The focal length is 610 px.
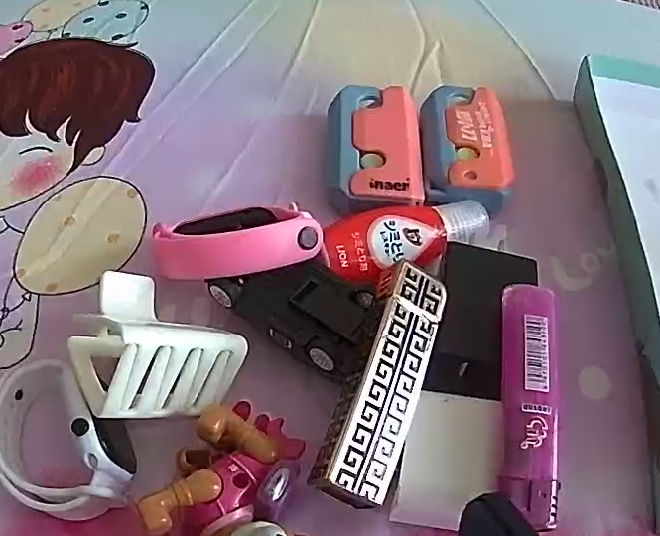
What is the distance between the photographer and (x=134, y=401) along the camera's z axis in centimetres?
17.7

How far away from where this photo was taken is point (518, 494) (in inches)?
6.53

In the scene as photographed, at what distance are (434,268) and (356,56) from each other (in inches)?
5.72

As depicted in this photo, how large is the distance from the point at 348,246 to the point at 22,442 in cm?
14.1

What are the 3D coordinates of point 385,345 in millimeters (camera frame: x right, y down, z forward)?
(18, 24, 189)

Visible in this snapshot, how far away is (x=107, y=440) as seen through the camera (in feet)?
0.575

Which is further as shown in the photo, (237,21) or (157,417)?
(237,21)

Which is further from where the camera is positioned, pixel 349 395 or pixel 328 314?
pixel 328 314

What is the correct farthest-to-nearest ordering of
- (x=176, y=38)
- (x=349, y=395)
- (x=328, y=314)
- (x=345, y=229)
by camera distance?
(x=176, y=38) → (x=345, y=229) → (x=328, y=314) → (x=349, y=395)

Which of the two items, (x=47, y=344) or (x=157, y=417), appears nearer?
(x=157, y=417)

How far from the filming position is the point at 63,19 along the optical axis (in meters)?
0.362

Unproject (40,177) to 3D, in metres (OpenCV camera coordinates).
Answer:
(-0.140, -0.047, 0.274)

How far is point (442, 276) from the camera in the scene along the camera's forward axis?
21.9 centimetres

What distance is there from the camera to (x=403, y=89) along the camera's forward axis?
286 mm

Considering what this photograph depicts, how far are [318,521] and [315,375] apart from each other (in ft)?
0.178

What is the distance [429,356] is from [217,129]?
0.160 meters

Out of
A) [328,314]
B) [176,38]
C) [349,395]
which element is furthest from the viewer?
[176,38]

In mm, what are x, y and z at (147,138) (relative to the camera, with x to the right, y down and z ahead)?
(-88, -65, 288)

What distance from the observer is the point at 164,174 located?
275 millimetres

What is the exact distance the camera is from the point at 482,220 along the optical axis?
251 mm

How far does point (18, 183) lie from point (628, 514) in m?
0.305

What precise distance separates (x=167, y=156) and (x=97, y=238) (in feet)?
0.178

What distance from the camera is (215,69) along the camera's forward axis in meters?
0.321
